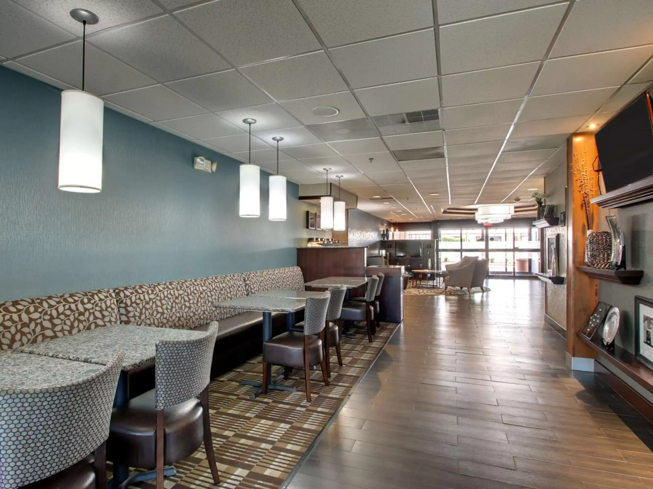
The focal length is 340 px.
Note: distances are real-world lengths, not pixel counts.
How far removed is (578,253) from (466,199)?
5784 mm

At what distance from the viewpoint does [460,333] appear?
5495mm

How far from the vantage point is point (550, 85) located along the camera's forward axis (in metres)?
2.75

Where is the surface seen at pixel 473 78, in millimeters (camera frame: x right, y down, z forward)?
(1143, -1285, 2642)

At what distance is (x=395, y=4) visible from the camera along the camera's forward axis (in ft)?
6.03

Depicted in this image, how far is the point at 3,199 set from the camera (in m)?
2.52

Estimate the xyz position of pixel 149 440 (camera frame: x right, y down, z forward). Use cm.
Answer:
(-86, 95, 167)

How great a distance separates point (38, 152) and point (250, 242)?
120 inches

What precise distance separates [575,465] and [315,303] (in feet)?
6.91

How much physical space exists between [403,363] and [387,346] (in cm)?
73

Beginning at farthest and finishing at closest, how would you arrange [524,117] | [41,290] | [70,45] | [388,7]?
[524,117]
[41,290]
[70,45]
[388,7]

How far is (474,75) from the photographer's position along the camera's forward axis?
8.51ft

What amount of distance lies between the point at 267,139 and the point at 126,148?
5.00 ft

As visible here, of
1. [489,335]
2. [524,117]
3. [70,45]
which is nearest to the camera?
[70,45]

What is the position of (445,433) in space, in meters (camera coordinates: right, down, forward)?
(0.88, 1.40, 2.52)

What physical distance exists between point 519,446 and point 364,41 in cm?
290

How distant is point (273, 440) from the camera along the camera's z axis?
2.47m

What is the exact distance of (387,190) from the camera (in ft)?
25.5

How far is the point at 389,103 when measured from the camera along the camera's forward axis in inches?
123

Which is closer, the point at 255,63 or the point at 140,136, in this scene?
the point at 255,63

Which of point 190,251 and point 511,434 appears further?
point 190,251

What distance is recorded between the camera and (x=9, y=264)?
8.39 ft
